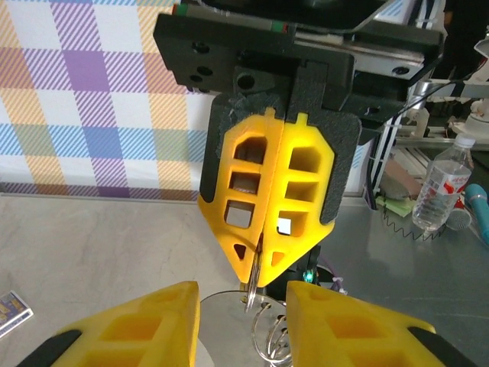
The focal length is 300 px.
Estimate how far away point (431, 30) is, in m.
0.106
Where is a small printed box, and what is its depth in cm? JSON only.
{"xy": [16, 311], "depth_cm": 47.2}
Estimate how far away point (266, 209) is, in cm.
10.7
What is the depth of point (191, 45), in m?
0.104
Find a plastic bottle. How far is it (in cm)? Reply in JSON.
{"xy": [451, 168], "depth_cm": 61.5}
